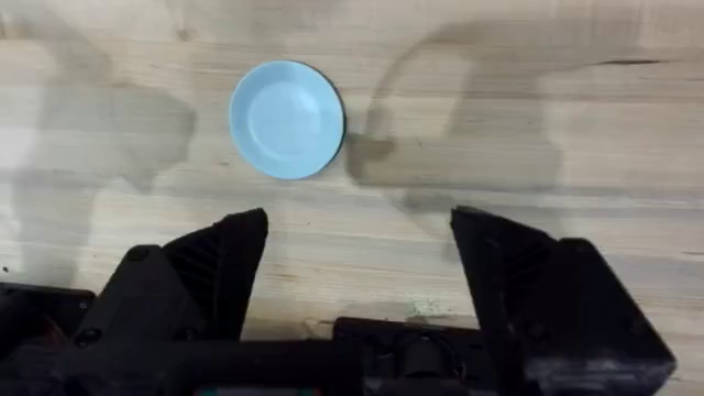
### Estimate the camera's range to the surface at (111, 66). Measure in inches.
about 16.1 inches

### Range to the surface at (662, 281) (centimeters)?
about 38.9 centimeters

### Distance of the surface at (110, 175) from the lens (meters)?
about 0.443 meters

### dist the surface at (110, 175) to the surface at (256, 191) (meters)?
about 0.168 meters

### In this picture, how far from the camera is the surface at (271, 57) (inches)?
about 15.1 inches

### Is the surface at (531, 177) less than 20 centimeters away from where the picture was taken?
no

